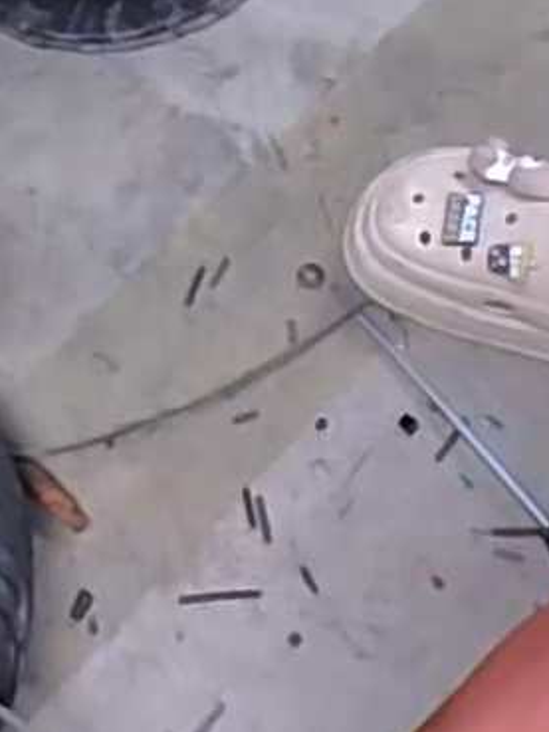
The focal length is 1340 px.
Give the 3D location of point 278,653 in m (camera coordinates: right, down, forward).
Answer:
(0.002, 0.158, 0.770)

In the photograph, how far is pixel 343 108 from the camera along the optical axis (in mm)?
930

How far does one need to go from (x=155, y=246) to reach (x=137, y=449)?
0.144 m

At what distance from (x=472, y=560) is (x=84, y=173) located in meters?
0.366

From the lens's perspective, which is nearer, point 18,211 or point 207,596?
point 207,596

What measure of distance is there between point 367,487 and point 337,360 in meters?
0.084

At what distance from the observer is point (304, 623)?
30.52 inches

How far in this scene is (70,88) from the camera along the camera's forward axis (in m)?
0.943

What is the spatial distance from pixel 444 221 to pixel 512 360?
0.099 meters

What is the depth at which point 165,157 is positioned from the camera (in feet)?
2.996

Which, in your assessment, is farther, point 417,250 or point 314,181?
point 314,181

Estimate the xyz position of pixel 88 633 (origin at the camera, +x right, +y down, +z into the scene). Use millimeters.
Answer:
(-104, 148, 772)

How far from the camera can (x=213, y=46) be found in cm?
95.2

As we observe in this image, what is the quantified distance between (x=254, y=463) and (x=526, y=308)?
0.186m

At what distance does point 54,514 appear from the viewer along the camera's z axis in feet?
2.601

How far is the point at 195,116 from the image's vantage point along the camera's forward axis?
925 millimetres

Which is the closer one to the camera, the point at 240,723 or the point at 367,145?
the point at 240,723

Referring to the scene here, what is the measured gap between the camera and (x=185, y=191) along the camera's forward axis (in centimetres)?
90.0

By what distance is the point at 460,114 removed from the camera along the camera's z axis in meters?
0.928

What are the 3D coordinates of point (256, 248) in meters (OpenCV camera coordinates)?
(-0.012, -0.077, 0.876)

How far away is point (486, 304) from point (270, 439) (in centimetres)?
15.3
